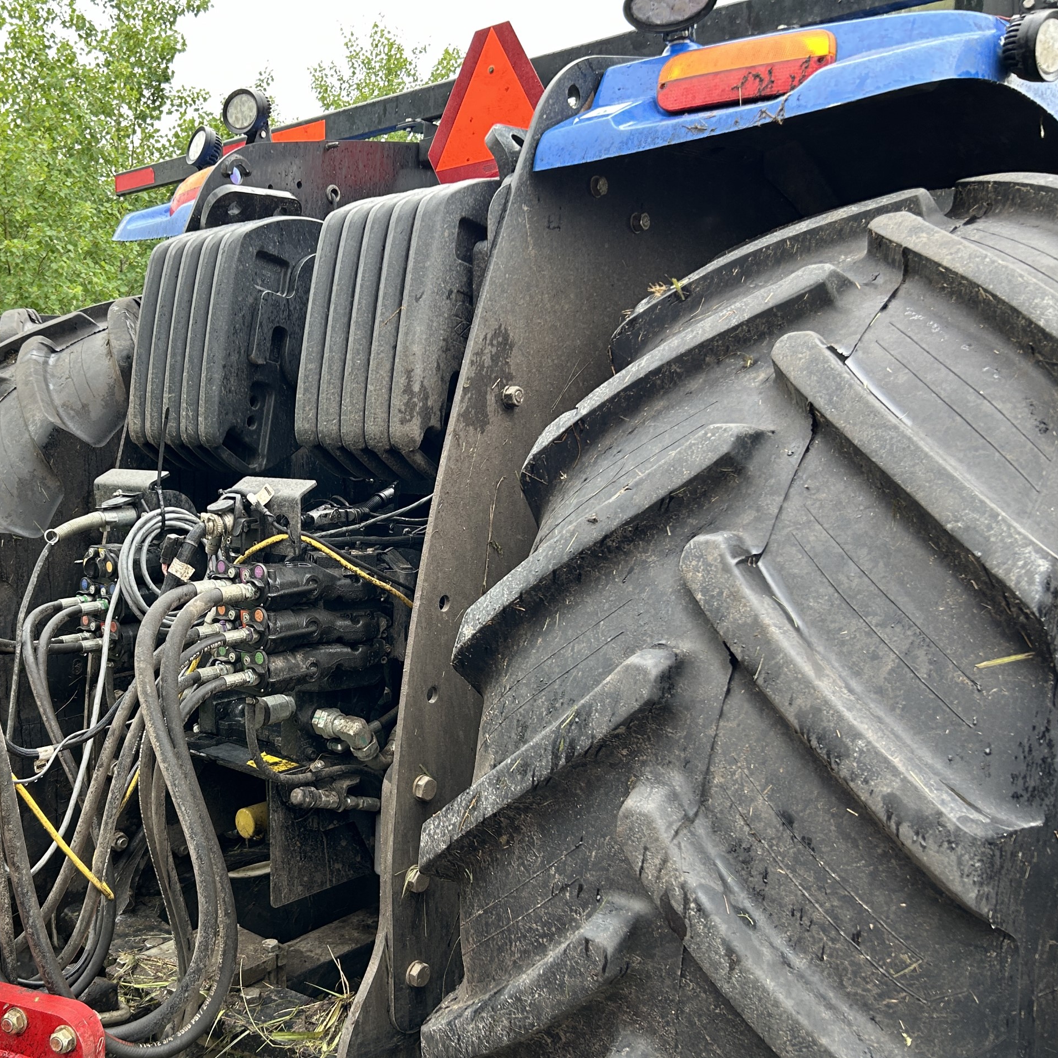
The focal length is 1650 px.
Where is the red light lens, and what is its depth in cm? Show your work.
Pixel: (743, 71)
Endpoints: (659, 91), (834, 46)
Apparent size = √((834 − 659)² + (91 − 46)²) = 181 px
Real size ≈ 25.0 cm
Distance from the camera = focal length × real size / apparent size = 1650 × 25.0 / 181 = 227.9 cm
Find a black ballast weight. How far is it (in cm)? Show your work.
Pixel: (224, 344)
Endpoints: (195, 465), (256, 222)
Apparent size = √((256 − 195)² + (465 − 222)²) = 251 px
Real size ≈ 45.2 cm
Distance from the camera = focal length × real size / apparent size = 1650 × 45.2 / 251 = 297.1 cm
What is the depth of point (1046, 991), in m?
1.822
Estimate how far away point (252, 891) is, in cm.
295.1
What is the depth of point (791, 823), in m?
1.863
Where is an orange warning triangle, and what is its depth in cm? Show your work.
Pixel: (484, 104)
Endpoints: (449, 182), (512, 26)
Apparent size = √((512 − 449)² + (182 − 26)²) = 168 px
Real size ≈ 35.2 cm
Distance from the camera = focal length × real size / apparent size = 1650 × 35.2 / 168 = 345.7 cm
